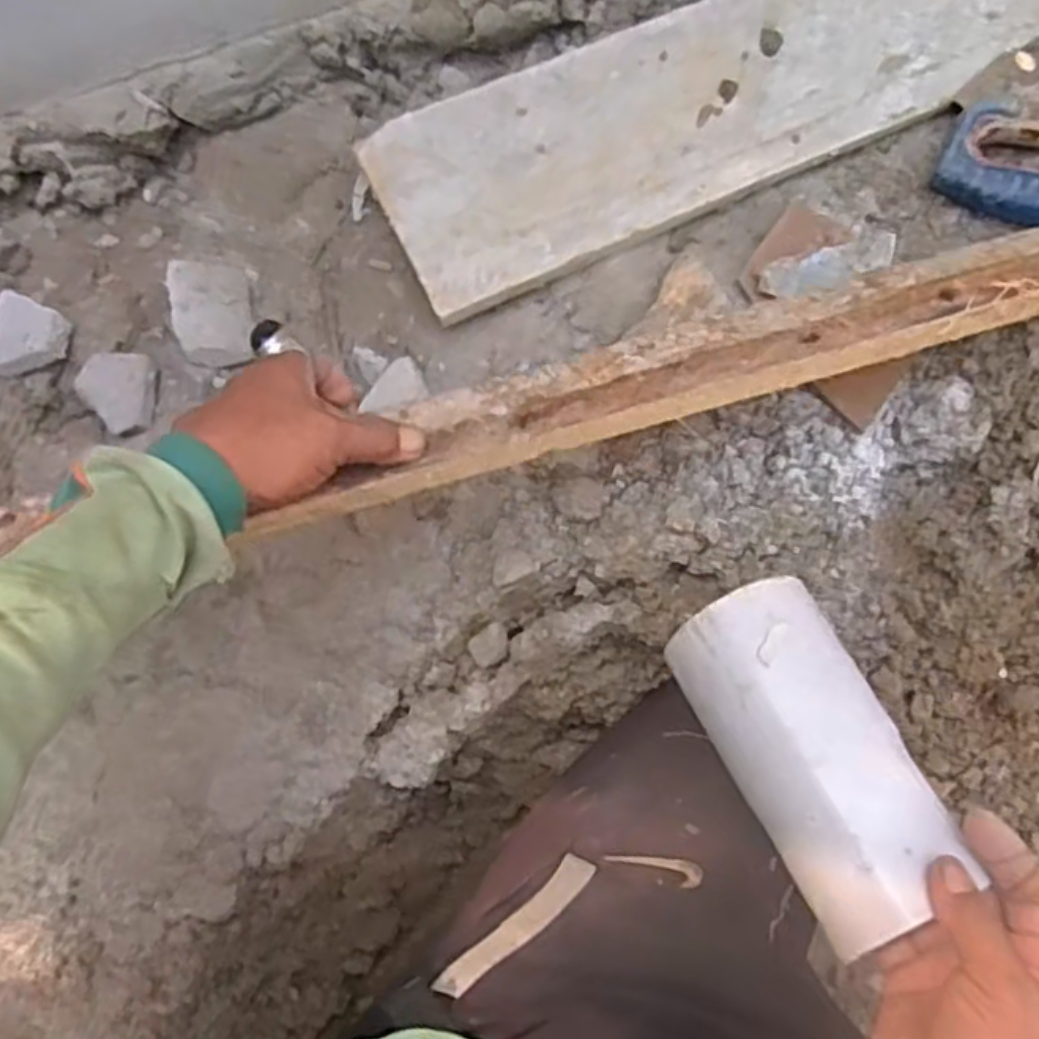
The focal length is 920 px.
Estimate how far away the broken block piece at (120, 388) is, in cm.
71.4
